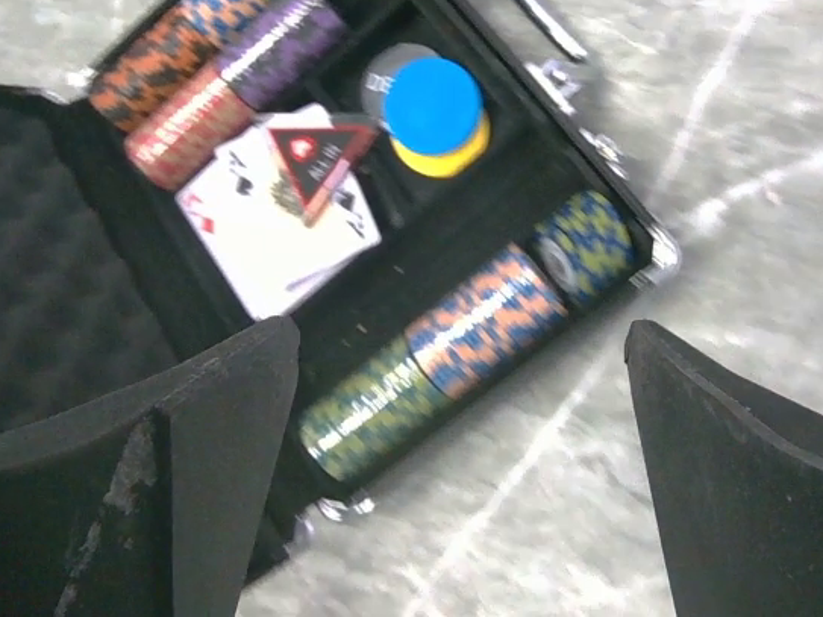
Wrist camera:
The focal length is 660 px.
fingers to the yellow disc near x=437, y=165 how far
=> Measured from the fingertips, the yellow disc near x=437, y=165 is 202 millimeters away.
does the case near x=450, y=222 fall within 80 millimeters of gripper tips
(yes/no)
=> No.
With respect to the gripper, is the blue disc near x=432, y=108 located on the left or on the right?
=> To grasp the blue disc near x=432, y=108, the jaws have to slide left.
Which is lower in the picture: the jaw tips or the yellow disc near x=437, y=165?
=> The jaw tips are lower in the picture.
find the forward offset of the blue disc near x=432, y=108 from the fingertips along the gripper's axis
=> The along-axis distance from the fingertips to the blue disc near x=432, y=108 works out to 190 millimeters.
